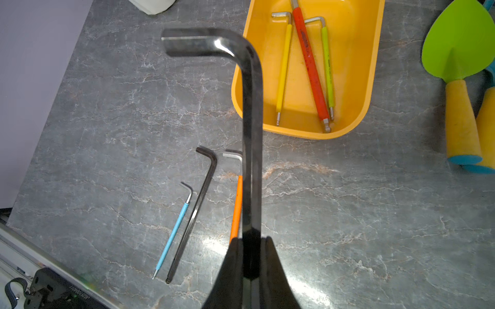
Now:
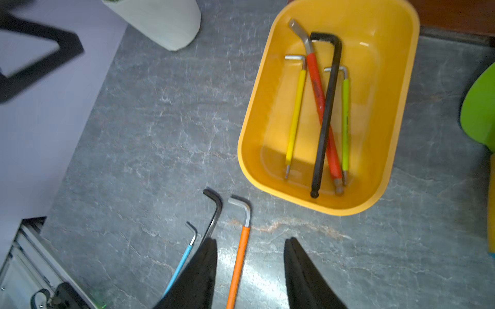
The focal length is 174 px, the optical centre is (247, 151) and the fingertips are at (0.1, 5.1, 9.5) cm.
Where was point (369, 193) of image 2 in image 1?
[354, 116]
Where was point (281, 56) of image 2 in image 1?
[267, 13]
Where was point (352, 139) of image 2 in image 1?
[334, 80]
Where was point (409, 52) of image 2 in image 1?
out of view
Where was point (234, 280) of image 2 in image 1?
[234, 226]
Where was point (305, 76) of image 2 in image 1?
[291, 29]
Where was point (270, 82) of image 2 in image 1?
[257, 38]
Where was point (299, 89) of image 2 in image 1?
[286, 41]
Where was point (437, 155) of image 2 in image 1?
[405, 91]
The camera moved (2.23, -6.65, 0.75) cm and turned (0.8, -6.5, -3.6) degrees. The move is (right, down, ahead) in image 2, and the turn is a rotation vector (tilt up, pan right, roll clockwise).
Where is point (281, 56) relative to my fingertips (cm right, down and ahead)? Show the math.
Match in image 1: (267, 13)
Lens distortion: small
Without the rotation = (267, 13) rotated by (-0.8, 6.5, 3.6) degrees = (296, 16)
Parallax in y = 16 - 56 = -40 px
Pixels from centre = 16 - 151 = -135 px
Depth = (focal length * move down - pixels from centre * move ahead) / parallax = (174 * (-6.65) - (-135) * 0.75) / (-40) = (-1157.1 - (-101.25)) / (-40) = -1055.85 / (-40) = 26.4 cm
Right of the camera: about 5.3 cm
Down from the camera: about -13.5 cm
From the fingertips = (right, down, depth) - fingertips = (5.3, -13.5, 26.4) - (0.1, 5.1, 9.5) = (5.2, -18.6, 16.9) cm
Would the fingertips close on that exact spot? no
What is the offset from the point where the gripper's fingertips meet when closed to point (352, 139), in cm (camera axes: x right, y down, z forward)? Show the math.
Match in image 1: (334, 80)
Lens distortion: small, but non-square pixels can throw off triangulation
Depth by eye: about 24.2 cm
Right of the camera = (x - centre x) * depth / focal length = (352 - 247) * 24.2 / 174 = 14.6 cm
Down from the camera = (y - centre y) * depth / focal length = (139 - 151) * 24.2 / 174 = -1.7 cm
From the fingertips = (right, down, depth) - fingertips = (14.6, -1.7, 24.2) - (0.1, 5.1, 9.5) = (14.5, -6.8, 14.7) cm
Would the fingertips close on that exact spot? no
